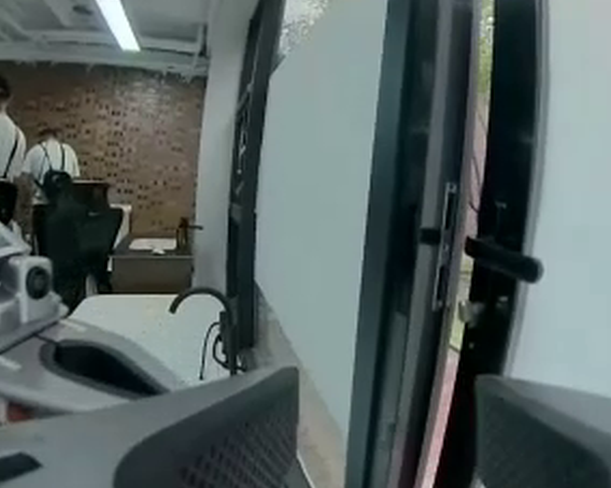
Input: In the actual world, the spot at pixel column 414, row 241 is how far from the spot at pixel column 493, row 213 (meters)? Tell me briefly.
Output: Approximately 0.102 metres.
Input: Does the gap between the lens and the spot at pixel column 493, row 213 exceed 0.1 metres?
Output: yes
Input: Which is further off, the spot at pixel column 231, row 29 or the spot at pixel column 379, row 102? Tell me briefly.
Output: The spot at pixel column 231, row 29, by depth.
Input: depth from camera for the spot at pixel column 571, row 67
I need it in meters. Answer in a sentence.
Output: Its depth is about 0.232 metres.
